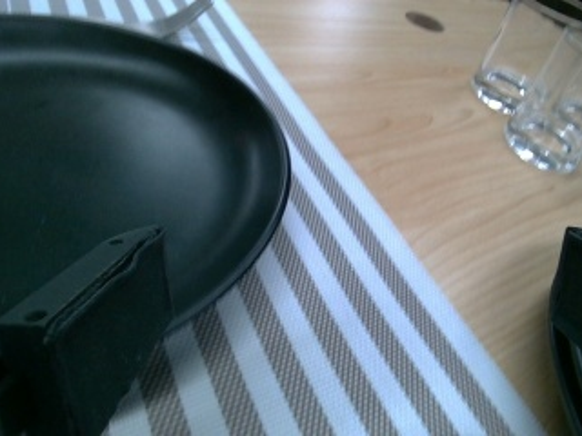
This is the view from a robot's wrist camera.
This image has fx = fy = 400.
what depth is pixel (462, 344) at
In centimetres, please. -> 17.6 cm
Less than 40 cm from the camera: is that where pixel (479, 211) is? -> yes
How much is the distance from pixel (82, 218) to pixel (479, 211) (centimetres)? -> 21.7 cm
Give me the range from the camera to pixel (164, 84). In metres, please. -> 0.237 m
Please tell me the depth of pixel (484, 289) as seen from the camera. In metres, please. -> 0.199 m
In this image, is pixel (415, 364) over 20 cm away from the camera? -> no
